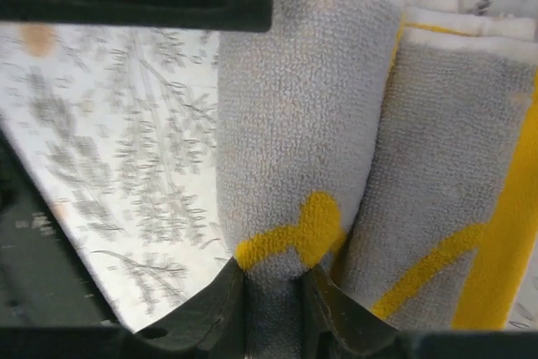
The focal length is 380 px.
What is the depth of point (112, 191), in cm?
20.8
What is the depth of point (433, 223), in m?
0.126
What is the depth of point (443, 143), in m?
0.121
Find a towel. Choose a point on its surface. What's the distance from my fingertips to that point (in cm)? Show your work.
Where the fingertips would meet: pixel (274, 261), depth ≈ 14.9 cm
Towel: pixel (302, 72), depth ≈ 10.6 cm
Forward = object depth - fingertip depth = 10.6 - 14.9 = -4.3 cm
Right of the fingertips ≈ 0.8 cm
Down from the fingertips ≈ -5.7 cm
Straight-line distance = √(forward² + right² + down²) = √((-4.3)² + 0.8² + (-5.7)²) = 7.2 cm
